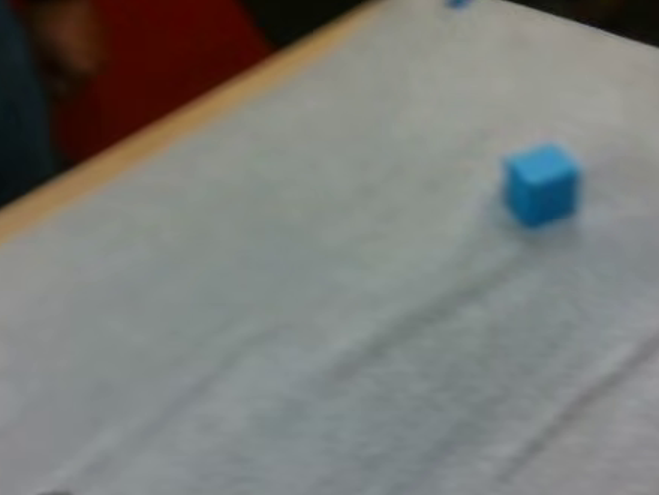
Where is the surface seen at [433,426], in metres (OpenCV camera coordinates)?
(0.057, 0.098, 0.491)

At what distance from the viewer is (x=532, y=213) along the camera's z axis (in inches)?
23.44

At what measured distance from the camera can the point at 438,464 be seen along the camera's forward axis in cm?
47.2

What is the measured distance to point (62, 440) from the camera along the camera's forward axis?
53.2 cm

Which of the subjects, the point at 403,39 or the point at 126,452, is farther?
the point at 403,39

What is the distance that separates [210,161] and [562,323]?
1.067 ft

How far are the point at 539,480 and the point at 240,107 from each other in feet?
1.446

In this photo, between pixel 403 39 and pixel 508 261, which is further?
pixel 403 39

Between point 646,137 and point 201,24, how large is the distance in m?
0.584

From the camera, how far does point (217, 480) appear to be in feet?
1.603

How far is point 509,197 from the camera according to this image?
620mm

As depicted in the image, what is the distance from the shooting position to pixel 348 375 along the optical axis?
531mm

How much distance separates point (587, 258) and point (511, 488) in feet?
0.583

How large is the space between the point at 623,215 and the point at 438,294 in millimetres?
138

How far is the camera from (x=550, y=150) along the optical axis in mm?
611

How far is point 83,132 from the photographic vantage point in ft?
3.371

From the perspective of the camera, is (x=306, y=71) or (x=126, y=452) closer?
(x=126, y=452)

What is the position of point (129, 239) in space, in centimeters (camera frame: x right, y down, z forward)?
(-14.5, -0.6, 67.5)

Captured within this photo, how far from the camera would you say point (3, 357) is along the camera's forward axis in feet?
1.952

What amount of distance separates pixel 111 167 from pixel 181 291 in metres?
0.175

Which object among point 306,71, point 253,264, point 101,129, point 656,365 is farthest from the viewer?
point 101,129

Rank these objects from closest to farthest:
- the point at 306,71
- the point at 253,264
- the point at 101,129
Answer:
the point at 253,264 < the point at 306,71 < the point at 101,129

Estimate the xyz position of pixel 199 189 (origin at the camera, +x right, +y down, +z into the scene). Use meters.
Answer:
(-0.099, -0.044, 0.708)
